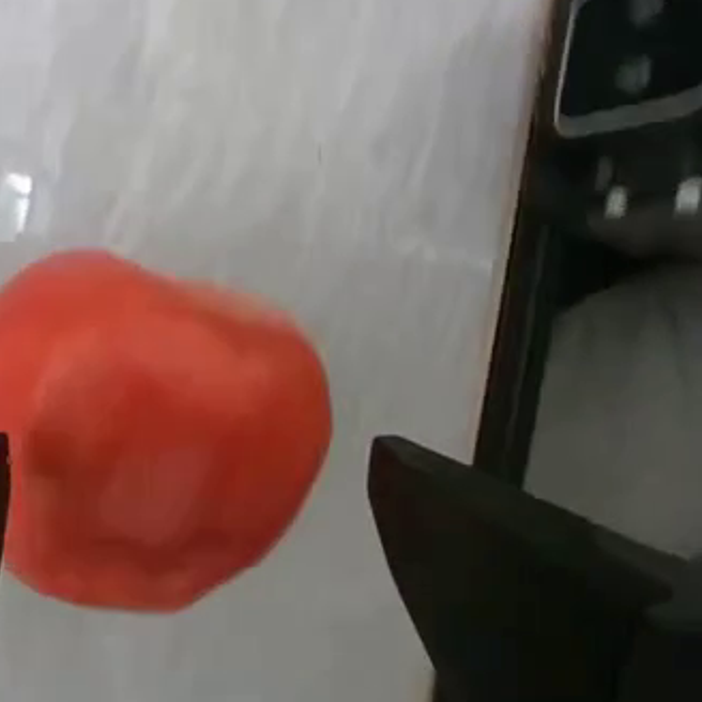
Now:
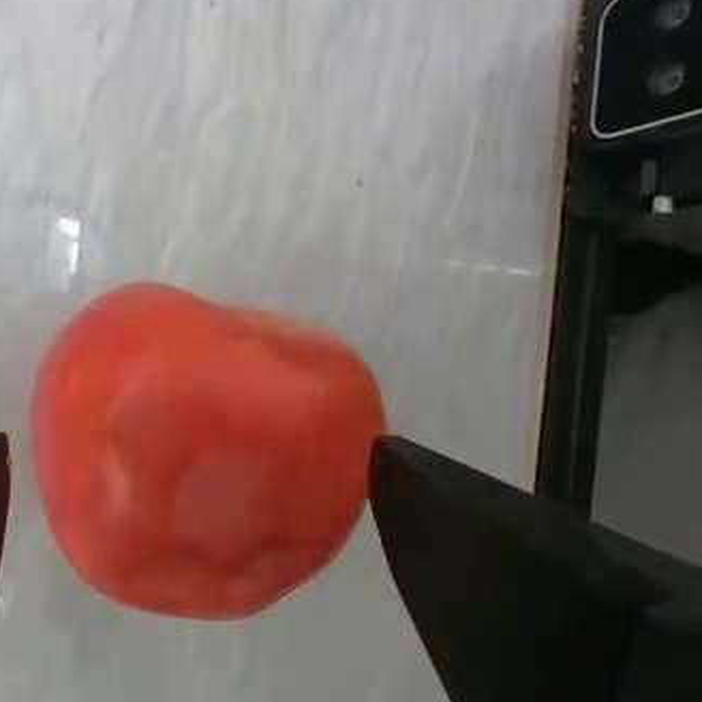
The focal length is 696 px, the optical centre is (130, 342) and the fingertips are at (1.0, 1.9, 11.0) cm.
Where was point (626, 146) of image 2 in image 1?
[585, 142]
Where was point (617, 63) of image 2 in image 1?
[584, 54]
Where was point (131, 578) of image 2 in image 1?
[55, 568]
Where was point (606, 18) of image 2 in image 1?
[579, 9]
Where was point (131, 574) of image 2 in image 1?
[55, 564]
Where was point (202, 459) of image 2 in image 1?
[135, 445]
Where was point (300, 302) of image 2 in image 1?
[251, 275]
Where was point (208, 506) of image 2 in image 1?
[140, 495]
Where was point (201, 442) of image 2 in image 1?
[135, 426]
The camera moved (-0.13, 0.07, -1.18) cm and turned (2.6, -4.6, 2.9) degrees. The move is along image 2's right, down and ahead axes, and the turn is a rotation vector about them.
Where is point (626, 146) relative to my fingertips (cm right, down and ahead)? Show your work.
Same point in image 1: (585, 142)
Lens distortion: small
Corrected for the turn = (585, 142) rotated by (-2.6, 4.6, -2.9) degrees = (652, 140)
Shift in x = 652 − 626 = 26 px
Pixels from centre = 652 − 130 = 522 px
Depth = (focal length × move right − pixels from centre × move ahead) ÷ shift = (696 × (-0.13) − 522 × (-1.18)) ÷ 26 = (-90.48 − (-615.96)) ÷ 26 = 525.48 ÷ 26 = 20.2 cm
Right of the camera ≈ 14.6 cm
Down from the camera ≈ -5.8 cm
Offset = (right, down, depth) − fingertips = (14.6, -5.8, 20.2) − (1.0, 1.9, 11.0) = (13.6, -7.7, 9.2) cm
Between the fingers? no
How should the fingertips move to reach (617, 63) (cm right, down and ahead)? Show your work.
Same point in image 1: (584, 54)
Lens distortion: small
Corrected for the turn = (584, 54) rotated by (-2.6, 4.6, -2.9) degrees = (643, 50)
Shift in x = 643 − 617 = 26 px
Pixels from centre = 643 − 130 = 513 px
Depth = (focal length × move right − pixels from centre × move ahead) ÷ shift = (696 × (-0.13) − 513 × (-1.18)) ÷ 26 = (-90.48 − (-605.34)) ÷ 26 = 514.86 ÷ 26 = 19.8 cm
Right of the camera ≈ 14.1 cm
Down from the camera ≈ -8.1 cm
Offset = (right, down, depth) − fingertips = (14.1, -8.1, 19.8) − (1.0, 1.9, 11.0) = (13.1, -10.0, 8.8) cm
Between the fingers? no
